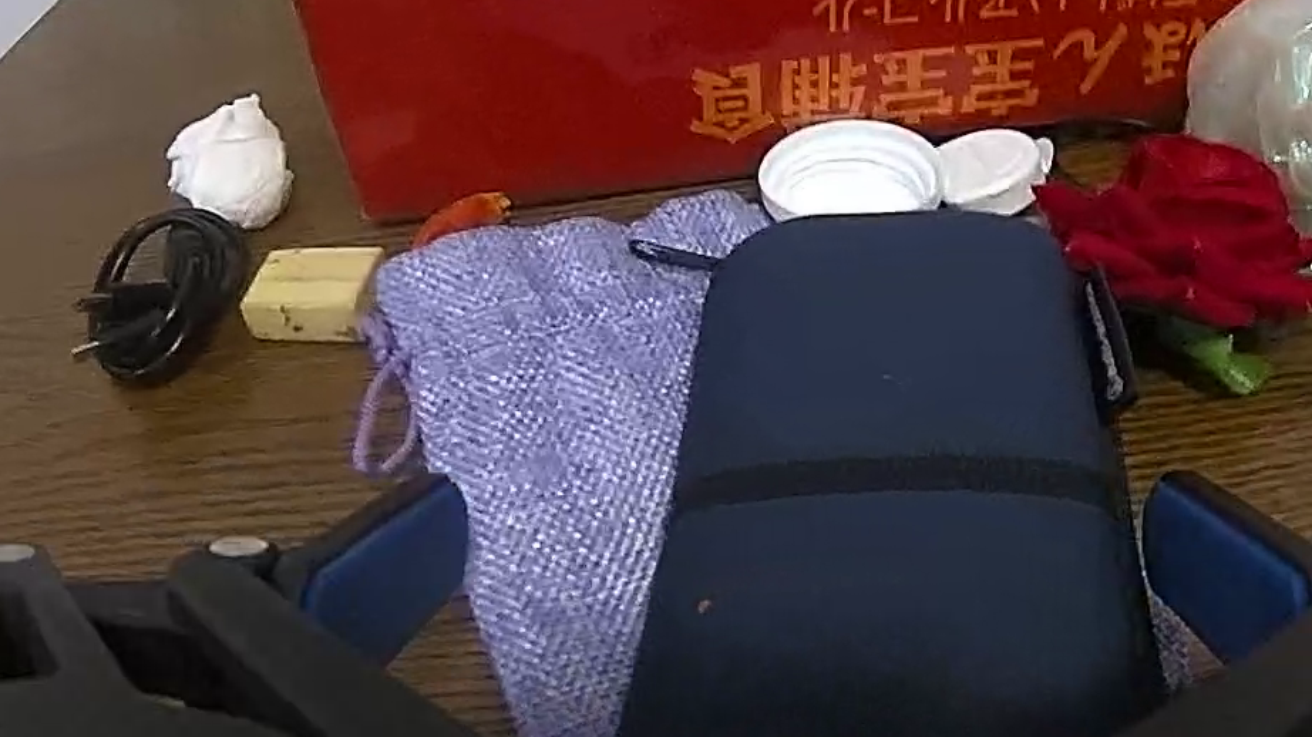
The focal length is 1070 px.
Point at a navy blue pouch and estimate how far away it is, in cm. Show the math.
Location: (900, 478)
Endpoints: (673, 493), (1126, 490)
Span in pixels = sqrt((1126 - 673)^2 + (493 - 490)^2) = 453 px
True span: about 6.7 cm
Depth = focal length * true span / span in pixels = 1070 * 6.7 / 453 = 15.8 cm
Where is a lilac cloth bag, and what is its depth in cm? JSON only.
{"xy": [545, 379], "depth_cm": 18.9}
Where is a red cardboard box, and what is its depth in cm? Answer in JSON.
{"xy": [900, 63], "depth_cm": 25.1}
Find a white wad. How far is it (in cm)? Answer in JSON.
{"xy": [234, 162], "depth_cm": 25.5}
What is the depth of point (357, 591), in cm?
10.8
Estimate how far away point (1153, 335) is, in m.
0.21
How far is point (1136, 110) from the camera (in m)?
0.27
